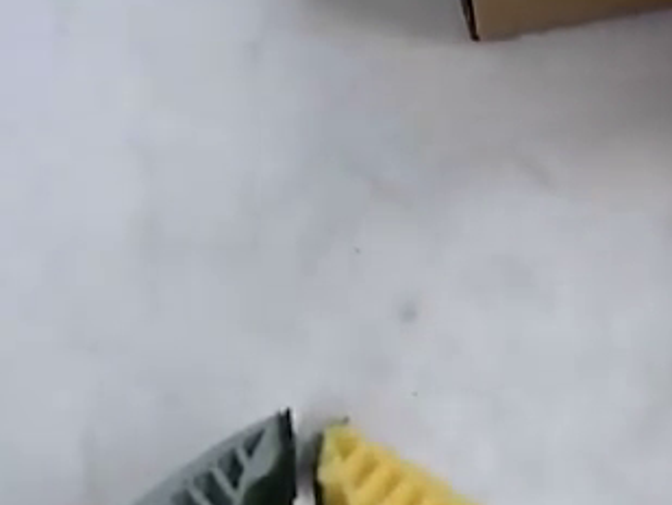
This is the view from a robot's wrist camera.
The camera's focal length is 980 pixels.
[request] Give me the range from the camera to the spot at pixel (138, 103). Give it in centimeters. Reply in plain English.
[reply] 23 centimeters from the camera.
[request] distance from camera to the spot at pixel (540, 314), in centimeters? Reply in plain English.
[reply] Looks like 18 centimeters.
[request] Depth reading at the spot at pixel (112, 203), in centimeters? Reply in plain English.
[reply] The camera is 22 centimeters from the spot at pixel (112, 203).
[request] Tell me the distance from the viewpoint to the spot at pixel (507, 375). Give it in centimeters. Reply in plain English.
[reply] It's about 18 centimeters away.
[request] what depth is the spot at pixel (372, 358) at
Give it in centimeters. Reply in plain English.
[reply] Roughly 19 centimeters from the viewpoint.
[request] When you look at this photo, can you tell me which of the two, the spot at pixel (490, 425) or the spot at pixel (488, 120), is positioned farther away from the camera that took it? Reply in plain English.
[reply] Looks like the spot at pixel (488, 120).
